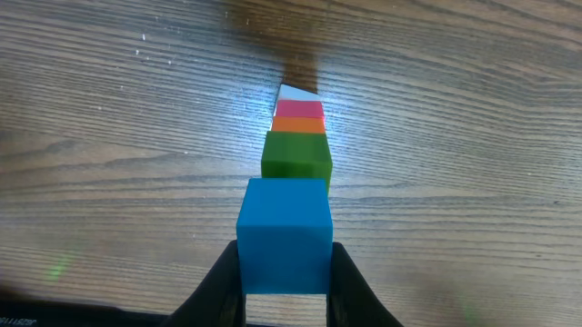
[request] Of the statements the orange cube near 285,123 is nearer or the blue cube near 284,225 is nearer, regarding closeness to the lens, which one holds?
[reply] the blue cube is nearer
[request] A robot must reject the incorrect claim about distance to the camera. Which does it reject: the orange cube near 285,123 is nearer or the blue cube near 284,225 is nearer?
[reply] the orange cube is nearer
